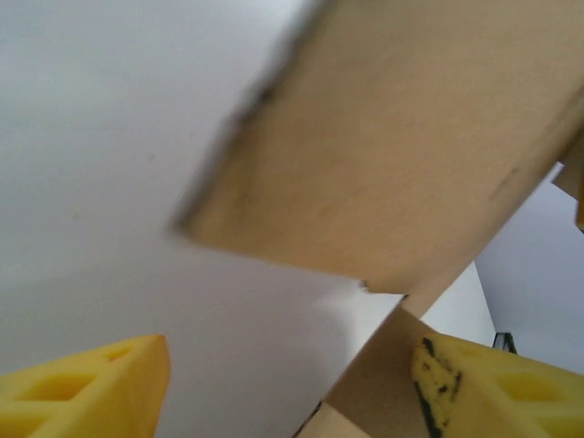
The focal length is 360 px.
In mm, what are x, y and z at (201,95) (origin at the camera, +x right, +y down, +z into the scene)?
(-53, -74, 214)

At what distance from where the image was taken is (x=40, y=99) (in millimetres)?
143

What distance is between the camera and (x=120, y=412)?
0.069 m

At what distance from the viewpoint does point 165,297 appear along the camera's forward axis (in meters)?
0.164

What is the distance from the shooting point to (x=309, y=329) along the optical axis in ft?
0.785

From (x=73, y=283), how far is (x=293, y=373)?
0.137 metres

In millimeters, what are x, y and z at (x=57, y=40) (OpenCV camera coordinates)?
(-100, -78, 154)

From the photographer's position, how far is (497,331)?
71.9 centimetres

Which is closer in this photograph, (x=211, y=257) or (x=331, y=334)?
(x=211, y=257)

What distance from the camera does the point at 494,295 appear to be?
0.715 m

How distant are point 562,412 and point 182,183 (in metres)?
0.171

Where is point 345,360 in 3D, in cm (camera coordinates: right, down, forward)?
(4.2, 10.5, 26.3)

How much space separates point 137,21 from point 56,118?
0.080 m

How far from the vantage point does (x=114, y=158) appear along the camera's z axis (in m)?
0.161

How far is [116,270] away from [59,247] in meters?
0.023

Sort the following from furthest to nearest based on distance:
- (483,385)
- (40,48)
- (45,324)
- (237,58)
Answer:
(237,58)
(40,48)
(45,324)
(483,385)

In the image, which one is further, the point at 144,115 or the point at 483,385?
the point at 144,115

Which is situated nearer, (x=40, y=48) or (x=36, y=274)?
(x=36, y=274)

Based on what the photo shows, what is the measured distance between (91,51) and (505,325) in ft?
2.664

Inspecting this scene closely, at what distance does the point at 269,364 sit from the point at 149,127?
14.4 cm

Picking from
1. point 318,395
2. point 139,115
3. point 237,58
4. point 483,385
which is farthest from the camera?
point 237,58

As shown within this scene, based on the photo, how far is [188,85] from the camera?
0.208 metres

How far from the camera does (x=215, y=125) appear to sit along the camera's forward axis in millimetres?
218
